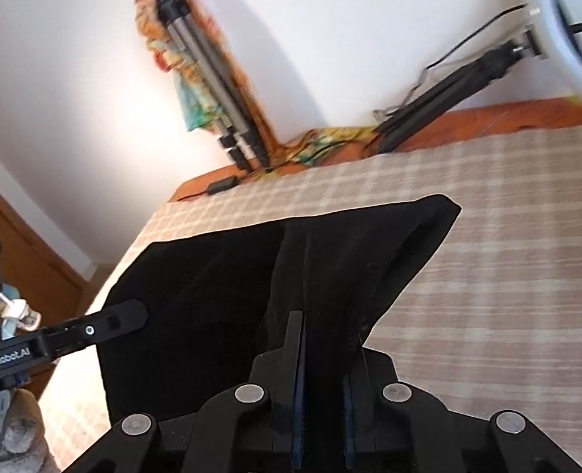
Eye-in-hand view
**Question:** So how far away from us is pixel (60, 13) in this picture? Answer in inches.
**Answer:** Roughly 20.1 in.

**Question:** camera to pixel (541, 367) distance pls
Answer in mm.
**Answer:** Roughly 171 mm.

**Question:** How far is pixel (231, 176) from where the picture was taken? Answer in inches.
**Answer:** Roughly 22.8 in.

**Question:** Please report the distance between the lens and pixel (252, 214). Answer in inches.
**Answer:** Roughly 18.7 in.

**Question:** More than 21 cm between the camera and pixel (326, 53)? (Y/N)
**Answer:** Y.

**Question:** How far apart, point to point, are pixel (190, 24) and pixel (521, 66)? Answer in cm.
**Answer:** Roughly 40.4 cm.

